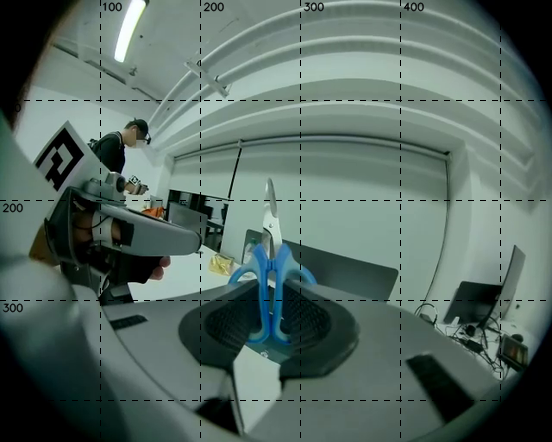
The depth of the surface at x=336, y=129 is 769 millimeters.
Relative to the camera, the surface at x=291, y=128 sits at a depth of 894 millimeters.
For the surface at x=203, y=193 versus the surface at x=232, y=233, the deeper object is the surface at x=203, y=193.
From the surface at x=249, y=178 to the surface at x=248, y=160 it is 196 millimeters.
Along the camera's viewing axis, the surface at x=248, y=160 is 1186 millimeters out.
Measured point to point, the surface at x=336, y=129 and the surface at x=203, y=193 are 1532 millimeters apart.
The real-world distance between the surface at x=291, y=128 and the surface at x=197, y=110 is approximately 1206 millimeters.
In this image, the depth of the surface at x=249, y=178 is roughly 1160 millimeters.
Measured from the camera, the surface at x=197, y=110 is 1137 millimeters away.
